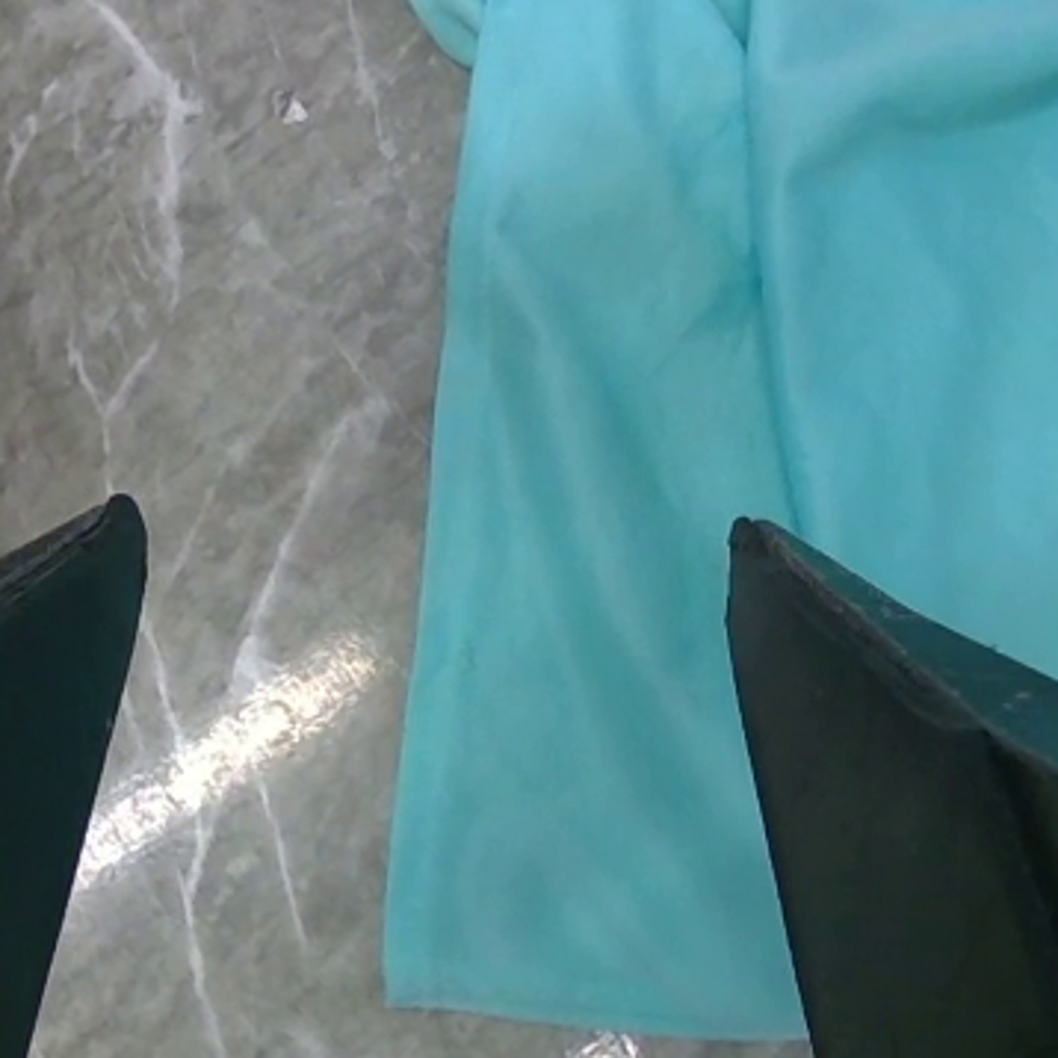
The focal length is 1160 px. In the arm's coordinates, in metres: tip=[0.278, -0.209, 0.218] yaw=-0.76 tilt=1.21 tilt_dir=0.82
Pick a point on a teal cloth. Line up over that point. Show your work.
Teal cloth: at (944, 181)
Where the gripper would land: (472, 687)
Offset right in the picture ≈ 0.155 m
Offset up in the picture ≈ 0.165 m
Picture right, in the arm's axes = (cos(yaw), sin(yaw)) = (cos(-0.76), sin(-0.76)) = (0.725, -0.689)
Picture up, in the arm's axes = (-sin(yaw), cos(yaw)) = (0.689, 0.725)
Move = offset right × picture right + offset up × picture up = 0.155 × (0.725, -0.689) + 0.165 × (0.689, 0.725) = (0.226, 0.013) m
Goal = tip + move = (0.278, -0.209) + (0.226, 0.013) = (0.504, -0.196) m
Distance to move = √(0.226² + 0.013²) = 0.226 m
Already lined up (within 0.02 m)? 0.226 ≥ 0.02, so no
